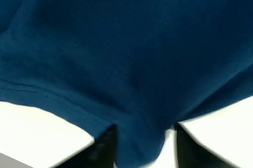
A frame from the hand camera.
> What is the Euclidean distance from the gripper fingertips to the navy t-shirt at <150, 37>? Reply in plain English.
Something like 0.06 m.
